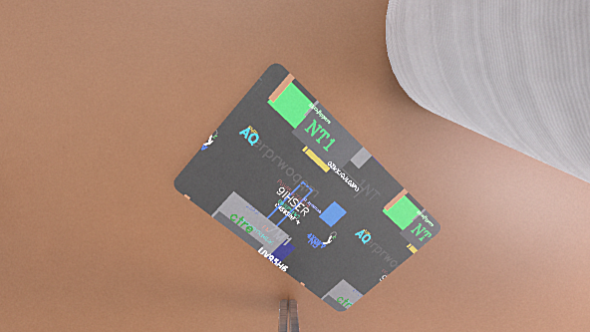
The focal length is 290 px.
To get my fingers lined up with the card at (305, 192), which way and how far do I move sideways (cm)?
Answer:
Just about 0.6 centimeters to the right.
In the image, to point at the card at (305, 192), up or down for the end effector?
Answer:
Shift up, then it points at the card at (305, 192).
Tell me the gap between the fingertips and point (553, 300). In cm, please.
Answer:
11.5 centimeters from the fingertips.
